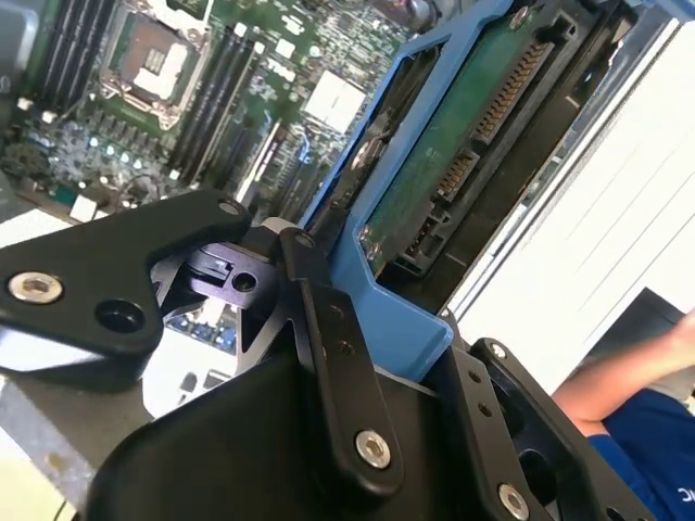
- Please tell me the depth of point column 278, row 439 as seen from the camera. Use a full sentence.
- The picture puts point column 278, row 439 at a depth of 6.8 cm.
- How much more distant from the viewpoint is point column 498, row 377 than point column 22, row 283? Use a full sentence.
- Behind point column 22, row 283, at a greater camera distance, sits point column 498, row 377, by 5.1 cm.
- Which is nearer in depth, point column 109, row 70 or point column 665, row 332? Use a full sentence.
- Looking at point column 109, row 70 and point column 665, row 332, the camera sits closer to point column 109, row 70.
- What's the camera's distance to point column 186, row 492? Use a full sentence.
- From the viewpoint of this photo, point column 186, row 492 is 5.5 cm away.
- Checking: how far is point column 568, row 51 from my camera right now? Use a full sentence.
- Looking through the camera, point column 568, row 51 is about 10.4 cm away.
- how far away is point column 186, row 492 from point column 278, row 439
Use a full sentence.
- From point column 278, row 439 to point column 186, row 492 it is 1.7 cm.
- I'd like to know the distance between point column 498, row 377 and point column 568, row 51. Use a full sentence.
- The distance from point column 498, row 377 to point column 568, row 51 is 8.4 cm.
